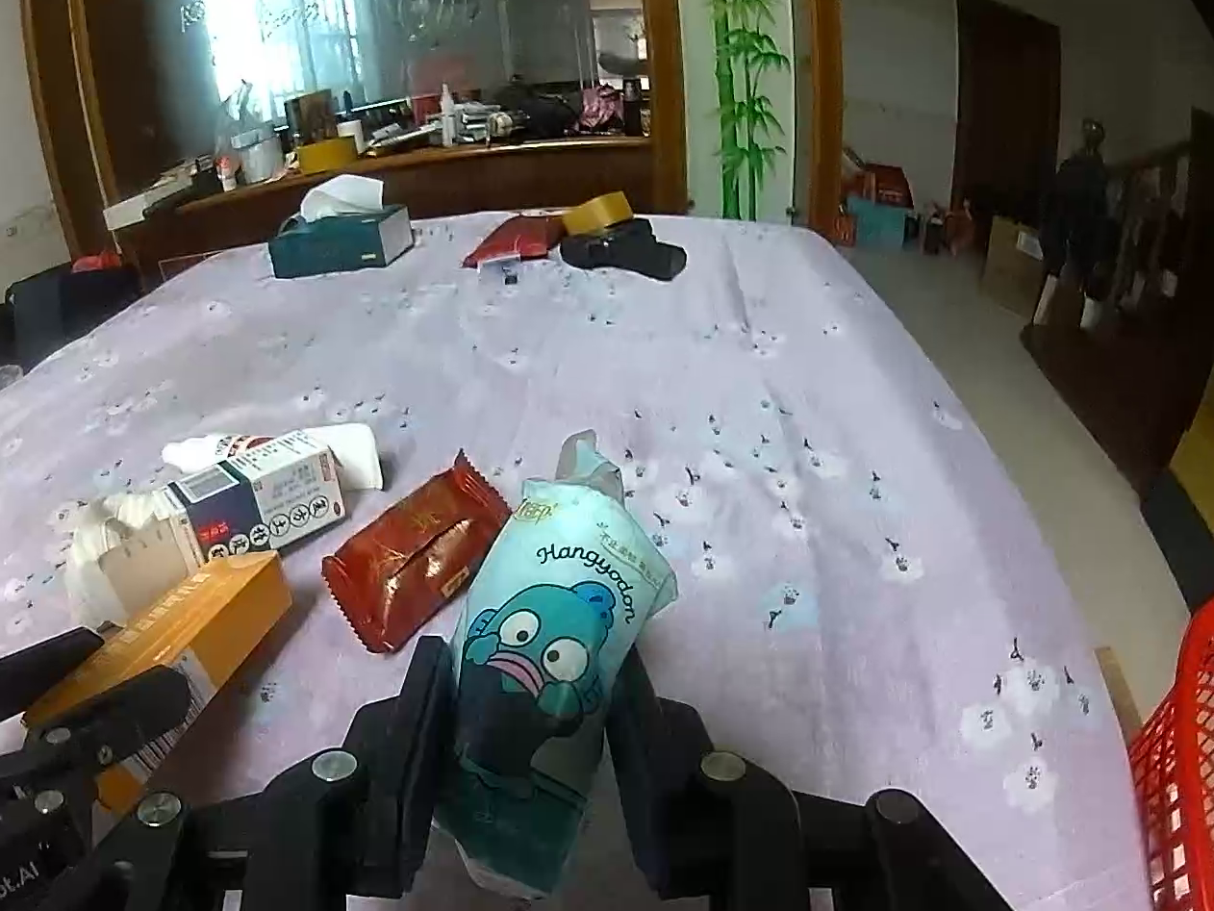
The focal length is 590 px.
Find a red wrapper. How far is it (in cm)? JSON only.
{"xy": [399, 570], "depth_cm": 19.8}
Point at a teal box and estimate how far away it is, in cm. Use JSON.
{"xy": [351, 240], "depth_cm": 57.1}
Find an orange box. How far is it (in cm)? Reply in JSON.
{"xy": [218, 614], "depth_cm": 16.9}
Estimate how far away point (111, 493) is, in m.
0.30
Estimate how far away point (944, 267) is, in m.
2.84
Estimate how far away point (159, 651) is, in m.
0.15
